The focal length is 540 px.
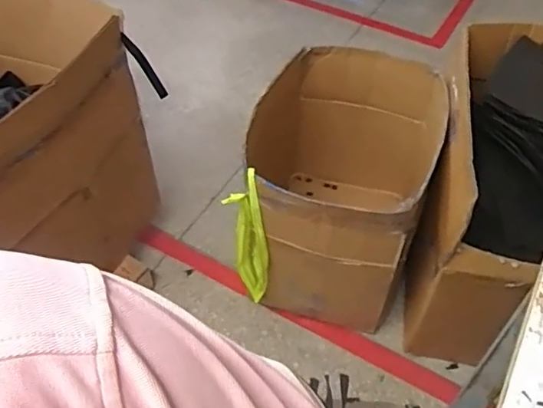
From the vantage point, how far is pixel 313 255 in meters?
1.157

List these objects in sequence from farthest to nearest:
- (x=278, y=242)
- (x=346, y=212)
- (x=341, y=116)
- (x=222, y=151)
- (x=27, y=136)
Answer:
(x=222, y=151) → (x=341, y=116) → (x=278, y=242) → (x=346, y=212) → (x=27, y=136)

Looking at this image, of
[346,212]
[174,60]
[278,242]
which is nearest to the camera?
[346,212]

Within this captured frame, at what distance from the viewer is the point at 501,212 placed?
1105 millimetres

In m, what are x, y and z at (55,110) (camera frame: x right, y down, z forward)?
(-0.384, -0.166, 0.953)

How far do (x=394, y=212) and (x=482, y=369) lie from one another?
0.316 m

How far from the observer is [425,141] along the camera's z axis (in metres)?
1.453

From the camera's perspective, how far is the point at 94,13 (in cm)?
126.8

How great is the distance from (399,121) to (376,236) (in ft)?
1.612

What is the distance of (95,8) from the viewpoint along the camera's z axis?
1259 mm

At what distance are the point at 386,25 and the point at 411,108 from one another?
921 millimetres

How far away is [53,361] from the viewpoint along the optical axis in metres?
0.175

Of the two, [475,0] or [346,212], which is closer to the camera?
[346,212]

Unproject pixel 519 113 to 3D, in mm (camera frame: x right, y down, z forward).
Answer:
(579, -210, 1250)

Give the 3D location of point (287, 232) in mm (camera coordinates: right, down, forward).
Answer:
(35, 60, 1126)

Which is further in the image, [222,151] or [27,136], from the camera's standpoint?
[222,151]

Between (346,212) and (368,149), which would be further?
(368,149)

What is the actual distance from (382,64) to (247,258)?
0.584m

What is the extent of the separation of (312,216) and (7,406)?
913mm

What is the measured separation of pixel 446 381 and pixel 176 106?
54.43 inches

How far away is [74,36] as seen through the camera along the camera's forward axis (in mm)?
1310

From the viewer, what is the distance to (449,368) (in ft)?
4.345

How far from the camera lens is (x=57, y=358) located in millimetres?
176
